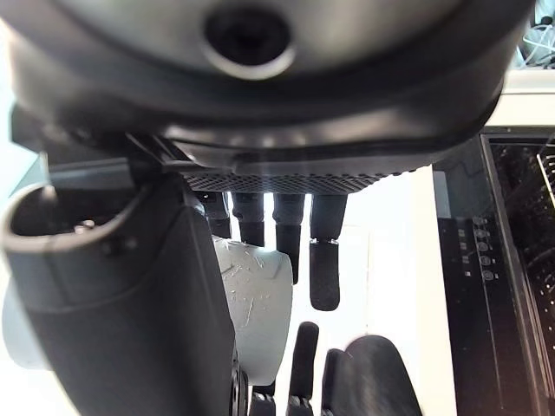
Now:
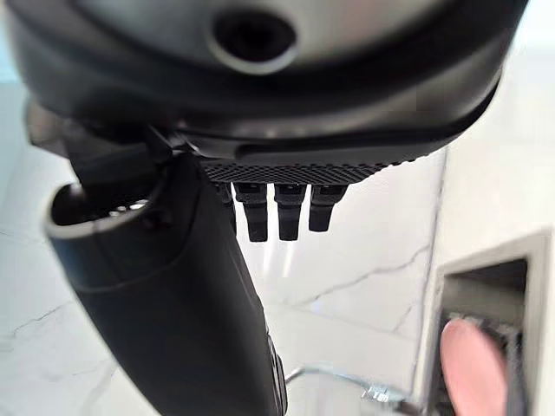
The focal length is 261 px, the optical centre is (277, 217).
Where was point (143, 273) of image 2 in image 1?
on the gripper
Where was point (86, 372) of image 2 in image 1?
out of view
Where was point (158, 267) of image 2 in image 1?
on the gripper
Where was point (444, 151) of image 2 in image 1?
[371, 294]
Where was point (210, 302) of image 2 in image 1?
on the gripper
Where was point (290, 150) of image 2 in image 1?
on the gripper
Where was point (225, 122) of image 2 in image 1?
on the gripper
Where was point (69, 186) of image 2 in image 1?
on the gripper
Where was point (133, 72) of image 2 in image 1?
on the gripper
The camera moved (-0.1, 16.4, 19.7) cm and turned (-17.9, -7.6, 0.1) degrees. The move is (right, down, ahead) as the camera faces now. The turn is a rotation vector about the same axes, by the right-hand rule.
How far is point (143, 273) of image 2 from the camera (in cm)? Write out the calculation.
Match in image 1: it moves with the camera, so can't triangulate
Depth ≈ 5.3 cm
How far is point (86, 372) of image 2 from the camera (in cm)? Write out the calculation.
Match in image 1: out of view, so can't triangulate
Depth ≈ 71.4 cm
